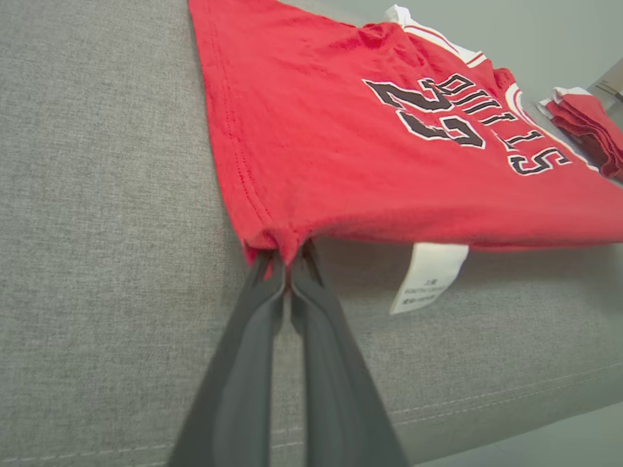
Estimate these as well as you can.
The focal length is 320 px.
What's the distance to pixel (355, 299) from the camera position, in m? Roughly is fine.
0.17 metres
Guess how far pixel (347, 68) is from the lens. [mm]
269 millimetres
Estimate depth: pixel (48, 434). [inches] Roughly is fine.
4 inches
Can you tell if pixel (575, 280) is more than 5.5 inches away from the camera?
yes
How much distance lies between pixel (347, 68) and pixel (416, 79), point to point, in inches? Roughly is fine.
3 inches
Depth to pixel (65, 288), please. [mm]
116 millimetres
